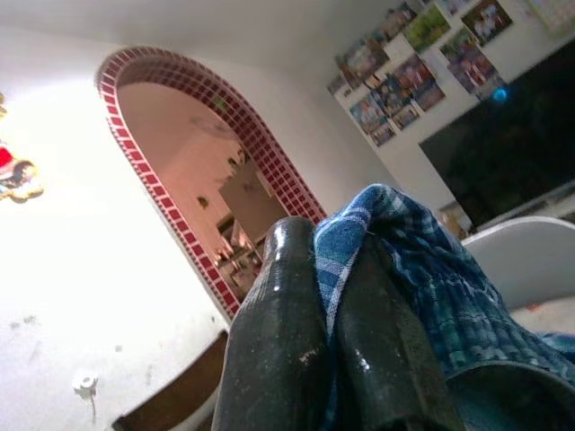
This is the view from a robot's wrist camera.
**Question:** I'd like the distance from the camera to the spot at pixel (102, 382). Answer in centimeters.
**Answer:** 93.3 centimeters.

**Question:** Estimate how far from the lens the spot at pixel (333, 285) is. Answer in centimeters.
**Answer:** 6.5 centimeters.

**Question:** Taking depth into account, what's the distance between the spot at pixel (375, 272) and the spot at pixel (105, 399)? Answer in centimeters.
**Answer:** 107.0 centimeters.

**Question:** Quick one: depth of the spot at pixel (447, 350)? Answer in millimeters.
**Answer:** 85 millimeters.

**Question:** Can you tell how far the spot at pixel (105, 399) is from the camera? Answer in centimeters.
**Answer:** 91.4 centimeters.

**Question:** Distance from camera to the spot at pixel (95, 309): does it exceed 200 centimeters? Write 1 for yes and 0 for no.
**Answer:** 0

